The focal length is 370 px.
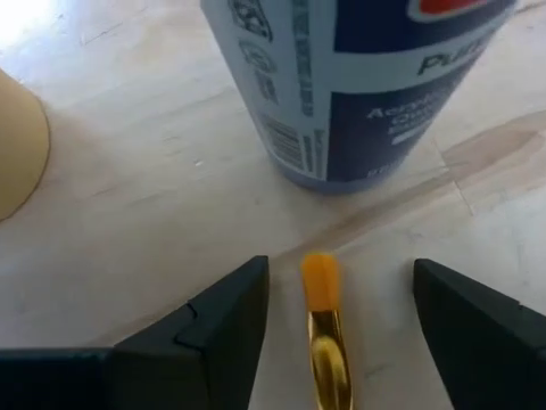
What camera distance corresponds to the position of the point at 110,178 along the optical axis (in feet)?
0.390

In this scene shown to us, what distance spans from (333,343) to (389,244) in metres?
0.032

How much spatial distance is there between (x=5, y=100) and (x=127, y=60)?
36 millimetres

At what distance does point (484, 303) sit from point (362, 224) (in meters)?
0.041

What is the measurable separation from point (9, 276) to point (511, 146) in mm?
156

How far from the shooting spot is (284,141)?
79mm

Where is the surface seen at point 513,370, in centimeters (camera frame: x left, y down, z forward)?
(-4.1, 2.8, 5.9)

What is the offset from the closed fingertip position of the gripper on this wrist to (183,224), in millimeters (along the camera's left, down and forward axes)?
(47, -14, 5)

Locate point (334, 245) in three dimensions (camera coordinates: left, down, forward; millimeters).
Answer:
(-18, 12, 106)

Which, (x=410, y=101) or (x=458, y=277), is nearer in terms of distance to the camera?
(x=410, y=101)

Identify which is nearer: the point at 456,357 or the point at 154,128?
the point at 456,357

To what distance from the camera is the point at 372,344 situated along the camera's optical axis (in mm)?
100

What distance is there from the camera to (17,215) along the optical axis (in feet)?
0.396

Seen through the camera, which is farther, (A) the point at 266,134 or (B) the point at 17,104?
(B) the point at 17,104

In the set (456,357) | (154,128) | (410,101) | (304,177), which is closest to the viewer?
(410,101)

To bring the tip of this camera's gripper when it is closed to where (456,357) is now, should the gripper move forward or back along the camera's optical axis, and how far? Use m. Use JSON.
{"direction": "back", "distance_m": 0.031}

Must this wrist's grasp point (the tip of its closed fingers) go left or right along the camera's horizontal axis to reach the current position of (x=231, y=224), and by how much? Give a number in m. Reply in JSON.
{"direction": "left", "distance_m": 0.033}

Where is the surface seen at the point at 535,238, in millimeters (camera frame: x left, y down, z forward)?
(-75, 10, 98)

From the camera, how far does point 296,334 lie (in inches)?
4.05

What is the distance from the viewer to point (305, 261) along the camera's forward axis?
0.337ft

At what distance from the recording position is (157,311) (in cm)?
11.0

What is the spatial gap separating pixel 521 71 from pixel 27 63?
159 millimetres

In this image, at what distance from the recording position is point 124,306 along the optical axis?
0.111 meters

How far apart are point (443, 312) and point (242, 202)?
0.062 meters

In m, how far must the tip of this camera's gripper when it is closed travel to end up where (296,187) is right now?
0.029

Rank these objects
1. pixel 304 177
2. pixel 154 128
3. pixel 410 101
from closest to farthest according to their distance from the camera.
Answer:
pixel 410 101
pixel 304 177
pixel 154 128

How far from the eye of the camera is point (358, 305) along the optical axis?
4.01 inches
